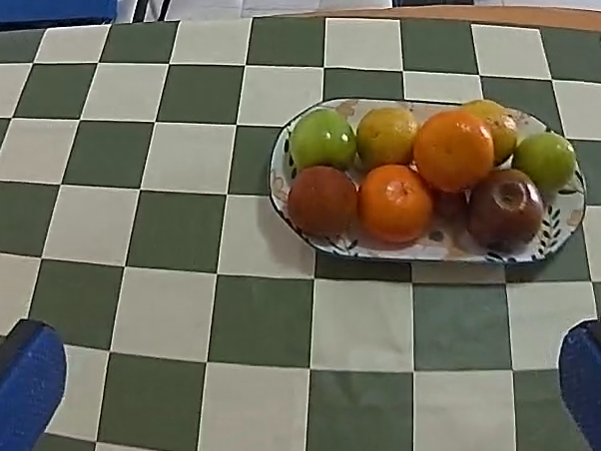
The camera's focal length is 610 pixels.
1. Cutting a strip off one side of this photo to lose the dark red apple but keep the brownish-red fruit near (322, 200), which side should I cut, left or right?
right
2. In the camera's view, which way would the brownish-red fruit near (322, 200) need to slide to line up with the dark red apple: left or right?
right
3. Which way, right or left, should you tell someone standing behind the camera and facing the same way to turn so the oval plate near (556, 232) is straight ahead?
right
